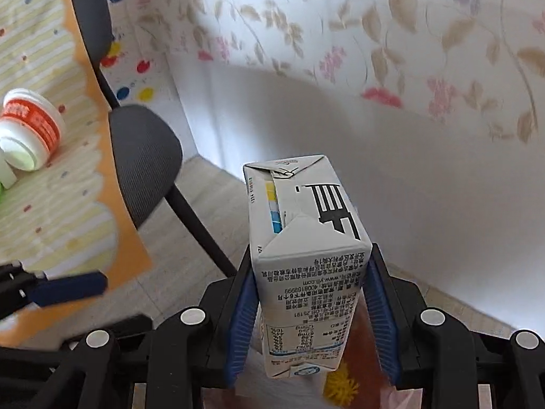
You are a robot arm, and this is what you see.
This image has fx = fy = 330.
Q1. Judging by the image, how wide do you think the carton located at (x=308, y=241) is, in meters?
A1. 0.038 m

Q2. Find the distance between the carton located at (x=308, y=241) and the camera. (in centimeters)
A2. 10.6 cm

